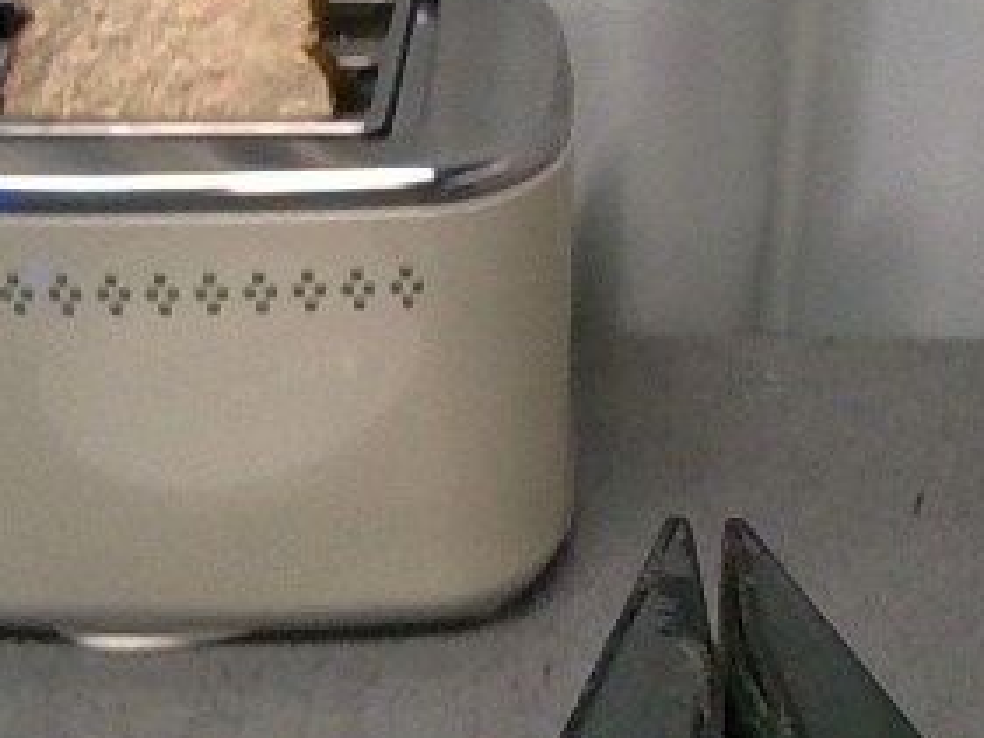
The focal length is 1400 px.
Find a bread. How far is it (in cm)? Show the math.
Position in the image: (152, 19)
Edges: (22, 20), (323, 20)
Apparent span = 323 - 22 = 301 px
Actual span ≈ 8.8 cm
Distance from the camera = focal length × actual span / apparent span = 1400 × 8.8 / 301 = 40.9 cm
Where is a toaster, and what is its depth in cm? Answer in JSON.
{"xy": [120, 375], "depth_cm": 39.2}
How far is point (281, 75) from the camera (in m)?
0.406
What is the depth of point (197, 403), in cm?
39.8
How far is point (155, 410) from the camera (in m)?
0.399
